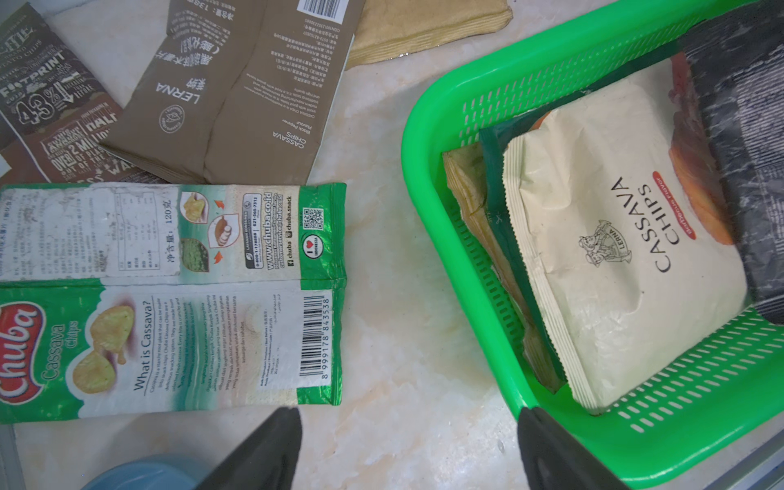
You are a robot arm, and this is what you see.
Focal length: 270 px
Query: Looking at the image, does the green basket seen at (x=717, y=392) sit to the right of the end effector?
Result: Yes
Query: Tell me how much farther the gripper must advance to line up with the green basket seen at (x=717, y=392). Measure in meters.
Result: 0.053 meters
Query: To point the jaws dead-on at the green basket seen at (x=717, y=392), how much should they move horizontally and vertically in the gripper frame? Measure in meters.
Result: 0.197 meters right, then 0.058 meters down
